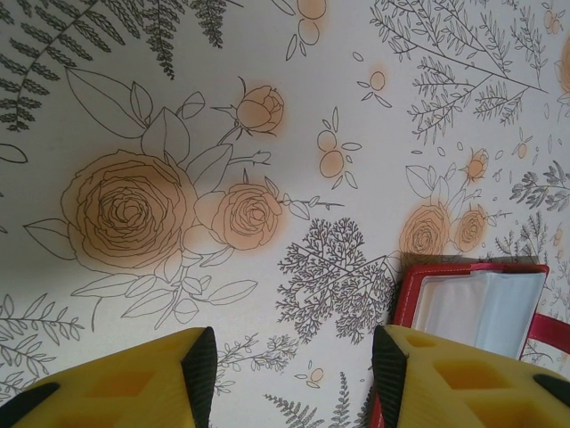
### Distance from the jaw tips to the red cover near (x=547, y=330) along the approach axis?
Close to 0.130 meters.

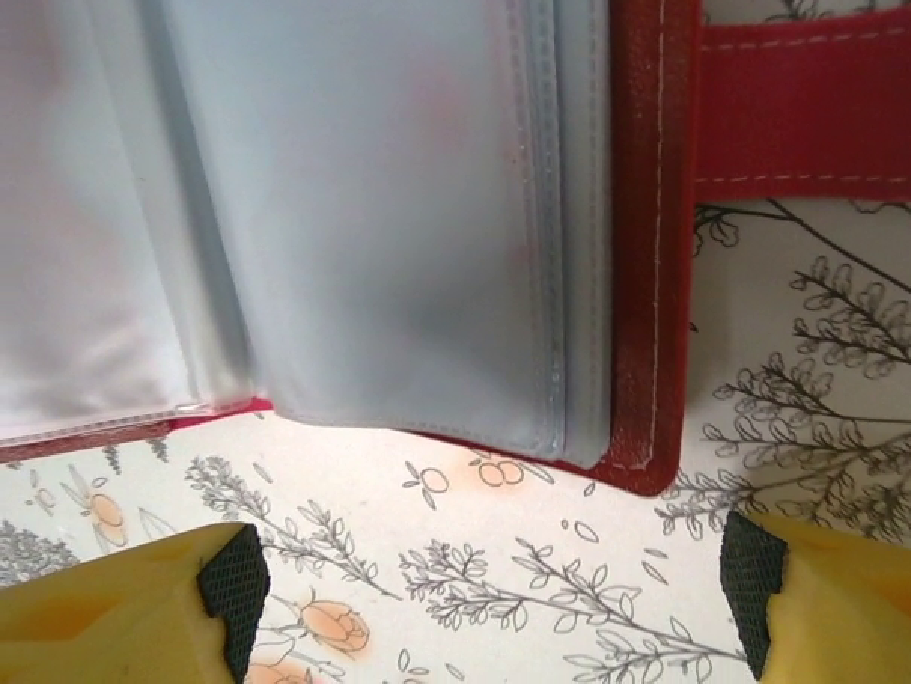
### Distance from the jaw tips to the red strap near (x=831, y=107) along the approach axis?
Close to 0.008 meters.

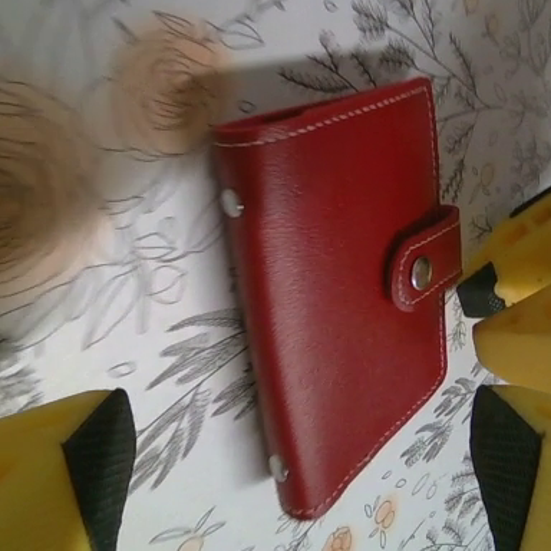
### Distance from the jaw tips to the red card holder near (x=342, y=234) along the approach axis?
Close to 0.051 meters.

